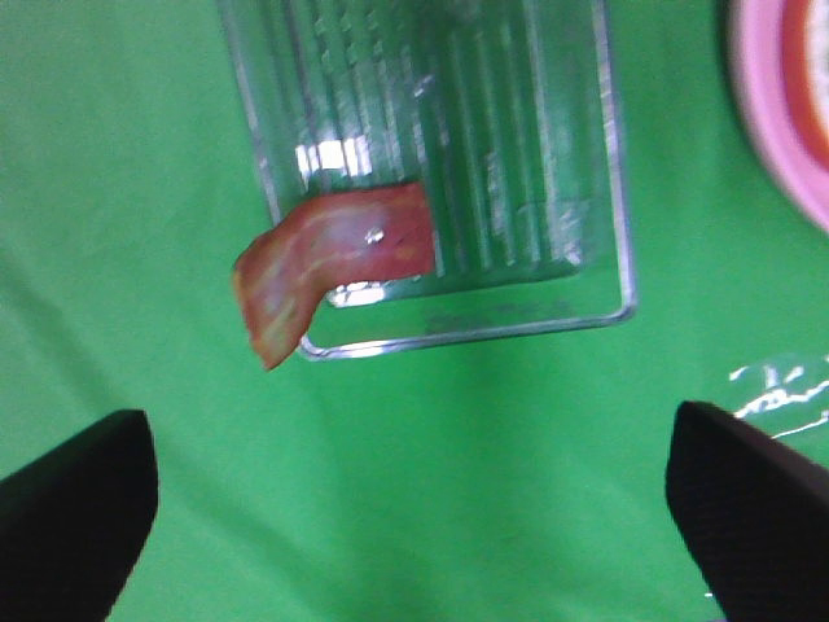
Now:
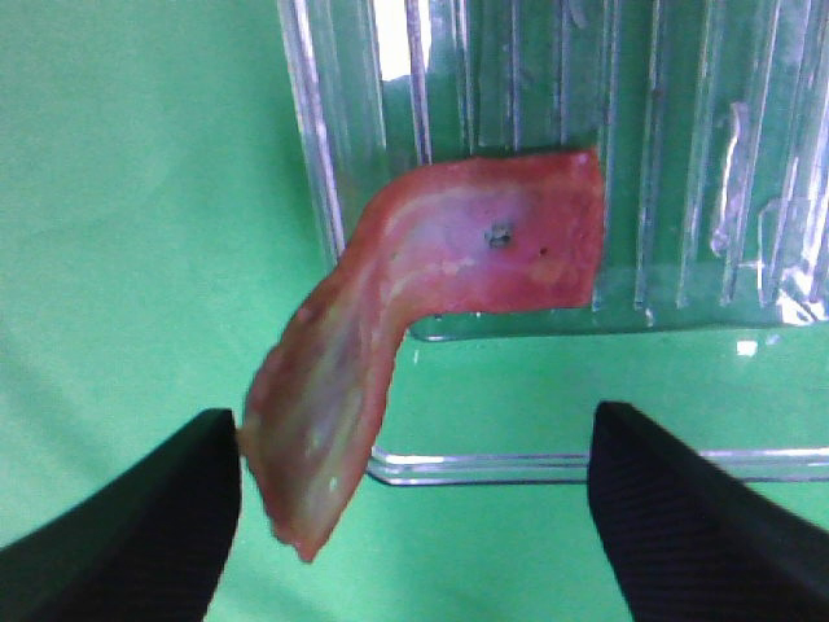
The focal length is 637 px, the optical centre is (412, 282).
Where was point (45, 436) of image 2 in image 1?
[89, 406]
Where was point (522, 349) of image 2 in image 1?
[399, 309]
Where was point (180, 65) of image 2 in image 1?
[188, 152]
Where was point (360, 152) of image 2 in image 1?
[291, 193]
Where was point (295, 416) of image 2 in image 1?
[258, 287]
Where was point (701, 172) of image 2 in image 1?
[478, 191]
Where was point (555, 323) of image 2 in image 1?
[415, 289]
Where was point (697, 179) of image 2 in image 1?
[477, 195]
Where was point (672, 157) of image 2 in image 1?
[461, 183]
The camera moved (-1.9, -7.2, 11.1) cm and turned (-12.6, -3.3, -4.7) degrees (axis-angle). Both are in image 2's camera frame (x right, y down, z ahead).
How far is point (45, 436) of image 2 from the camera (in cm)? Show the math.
Same point in image 1: (89, 406)
Lens distortion: small
With the camera's turn undone = (89, 406) rotated by (12.6, 3.3, 4.7) degrees = (135, 239)
Shift in y = 239 - 436 = -197 px
Pixels from centre = 239 - 282 = -43 px
Depth = (focal length × move down - pixels from centre × move ahead) / shift = (637 × (-7.2) - (-43) × 11.1) / (-197) = (-4586.4 - (-477.3)) / (-197) = -4109.1 / (-197) = 20.9 cm
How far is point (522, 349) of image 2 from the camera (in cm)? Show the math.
Same point in image 1: (399, 309)
Lens distortion: small
With the camera's turn undone = (399, 309) rotated by (12.6, 3.3, 4.7) degrees = (440, 168)
Shift in y = 168 - 349 = -181 px
Pixels from centre = 168 - 282 = -114 px
Depth = (focal length × move down - pixels from centre × move ahead) / shift = (637 × (-7.2) - (-114) × 11.1) / (-181) = (-4586.4 - (-1265.4)) / (-181) = -3321 / (-181) = 18.3 cm
